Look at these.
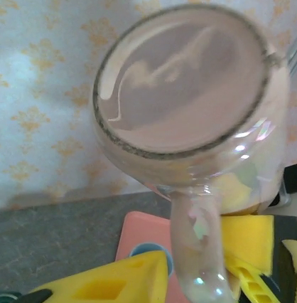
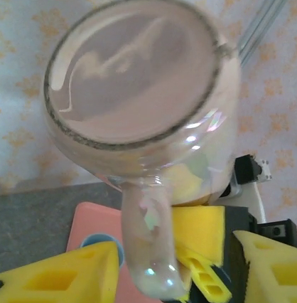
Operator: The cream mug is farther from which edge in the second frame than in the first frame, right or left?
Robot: right
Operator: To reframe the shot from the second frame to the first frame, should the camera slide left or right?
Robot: left
